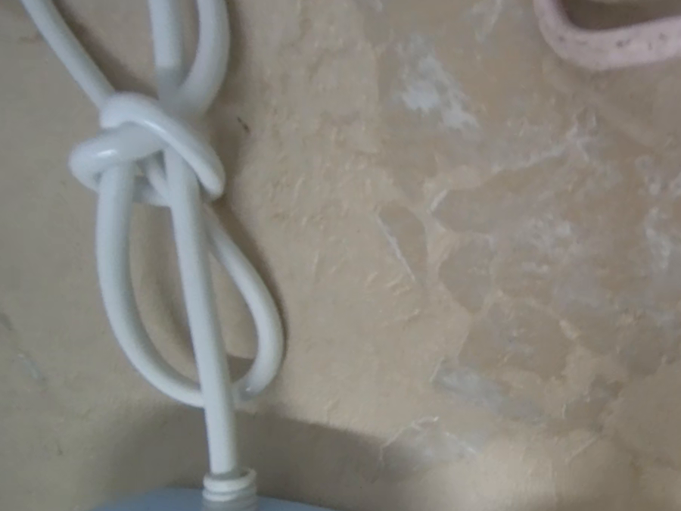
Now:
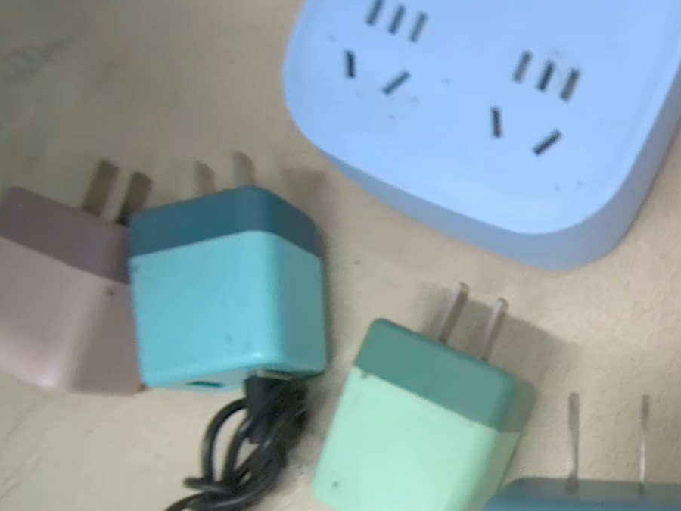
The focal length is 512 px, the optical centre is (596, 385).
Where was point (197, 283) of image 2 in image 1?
out of view
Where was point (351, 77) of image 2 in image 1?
out of view
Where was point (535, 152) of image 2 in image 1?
out of view
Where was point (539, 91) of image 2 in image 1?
out of view
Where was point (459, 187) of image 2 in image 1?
out of view
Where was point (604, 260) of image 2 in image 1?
out of view
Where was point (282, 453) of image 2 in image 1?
out of view
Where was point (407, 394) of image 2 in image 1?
out of view
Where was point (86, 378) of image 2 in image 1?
out of view
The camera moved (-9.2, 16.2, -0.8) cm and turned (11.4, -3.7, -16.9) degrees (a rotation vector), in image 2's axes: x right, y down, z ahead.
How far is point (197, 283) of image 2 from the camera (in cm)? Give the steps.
Same point in image 1: out of view, so can't triangulate
Estimated depth ≈ 13.1 cm
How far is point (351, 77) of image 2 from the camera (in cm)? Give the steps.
Same point in image 1: out of view, so can't triangulate
Estimated depth ≈ 12.7 cm
